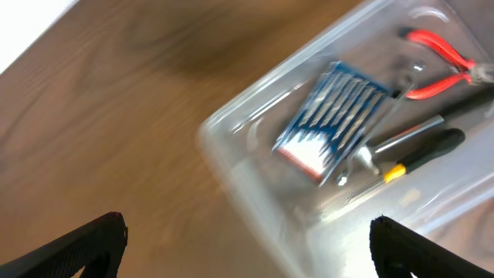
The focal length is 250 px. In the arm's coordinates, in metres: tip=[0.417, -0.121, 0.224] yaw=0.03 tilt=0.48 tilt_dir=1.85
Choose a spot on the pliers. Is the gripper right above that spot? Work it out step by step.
Pliers: at (474, 72)
Spot straight below the gripper: (271, 167)
Offset right in the picture ~ 0.235 m
Offset up in the picture ~ 0.116 m
Picture right, in the arm's axes = (cos(yaw), sin(yaw)) = (cos(0.03), sin(0.03)) = (1.000, 0.030)
Picture up, in the arm's axes = (-sin(yaw), cos(yaw)) = (-0.030, 1.000)
Move = offset right * picture right + offset up * picture up = 0.235 * (1.000, 0.030) + 0.116 * (-0.030, 1.000) = (0.232, 0.123) m
Goal = tip + move = (0.417, -0.121) + (0.232, 0.123) = (0.649, 0.002) m
Distance to move = sqrt(0.232**2 + 0.123**2) = 0.263 m
Lined up (within 0.02 m)? 0.263 >= 0.02, so no
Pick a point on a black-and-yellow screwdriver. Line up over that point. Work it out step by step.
Black-and-yellow screwdriver: at (440, 144)
Spot straight below the gripper: (271, 167)
Offset right in the picture ~ 0.193 m
Offset up in the picture ~ 0.032 m
Picture right, in the arm's axes = (cos(yaw), sin(yaw)) = (cos(0.03), sin(0.03)) = (1.000, 0.030)
Picture up, in the arm's axes = (-sin(yaw), cos(yaw)) = (-0.030, 1.000)
Move = offset right * picture right + offset up * picture up = 0.193 * (1.000, 0.030) + 0.032 * (-0.030, 1.000) = (0.192, 0.038) m
Goal = tip + move = (0.417, -0.121) + (0.192, 0.038) = (0.609, -0.083) m
Distance to move = sqrt(0.192**2 + 0.038**2) = 0.196 m
Lined up before the move (within 0.02 m)? 0.196 >= 0.02, so no
